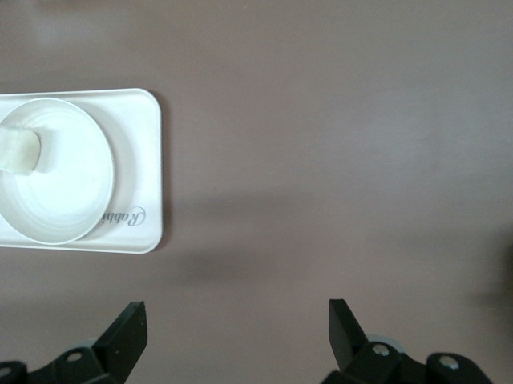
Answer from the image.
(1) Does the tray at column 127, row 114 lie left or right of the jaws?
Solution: Left.
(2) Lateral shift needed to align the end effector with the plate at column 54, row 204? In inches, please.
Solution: Left 11.0 in.
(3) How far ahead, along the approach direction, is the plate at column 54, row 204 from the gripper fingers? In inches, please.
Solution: About 11.1 in.
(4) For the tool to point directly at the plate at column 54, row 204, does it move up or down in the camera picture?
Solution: Up.
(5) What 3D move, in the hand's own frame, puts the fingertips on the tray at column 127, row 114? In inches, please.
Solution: Left 6.4 in; up 5.4 in; forward 10.5 in.
